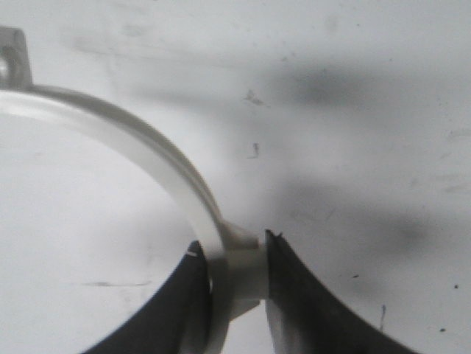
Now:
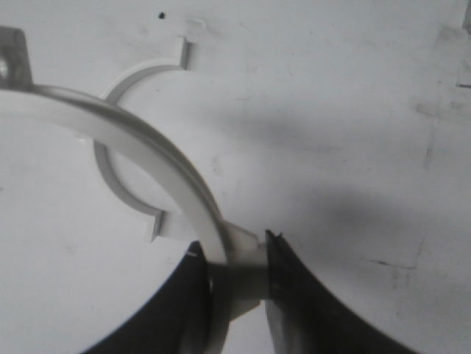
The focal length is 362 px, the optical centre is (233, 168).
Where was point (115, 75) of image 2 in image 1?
out of view
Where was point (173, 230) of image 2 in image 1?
out of view
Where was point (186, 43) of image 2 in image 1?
out of view
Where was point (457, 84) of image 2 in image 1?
out of view
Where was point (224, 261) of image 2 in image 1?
moved
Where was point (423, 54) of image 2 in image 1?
out of view
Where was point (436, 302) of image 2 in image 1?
hidden
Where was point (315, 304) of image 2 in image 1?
on the gripper
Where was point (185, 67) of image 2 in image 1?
out of view
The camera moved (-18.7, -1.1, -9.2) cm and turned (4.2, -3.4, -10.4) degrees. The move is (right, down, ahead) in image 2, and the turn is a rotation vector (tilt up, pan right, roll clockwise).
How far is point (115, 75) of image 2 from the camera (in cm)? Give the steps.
Match in image 1: out of view, so can't triangulate
Depth by eye ≈ 28.2 cm
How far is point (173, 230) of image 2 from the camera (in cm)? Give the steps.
Match in image 1: out of view, so can't triangulate
Depth by eye ≈ 28.9 cm
